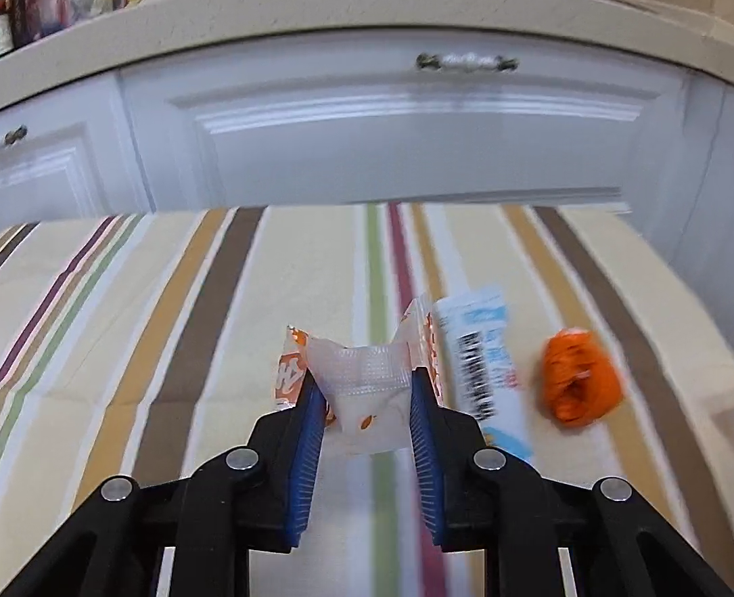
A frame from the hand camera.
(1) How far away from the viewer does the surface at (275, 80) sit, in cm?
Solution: About 39.8 centimetres.
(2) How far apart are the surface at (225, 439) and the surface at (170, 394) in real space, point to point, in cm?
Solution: About 4.9 centimetres.
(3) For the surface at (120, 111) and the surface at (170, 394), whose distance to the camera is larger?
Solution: The surface at (120, 111).
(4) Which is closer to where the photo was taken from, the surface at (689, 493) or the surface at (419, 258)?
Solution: The surface at (689, 493).
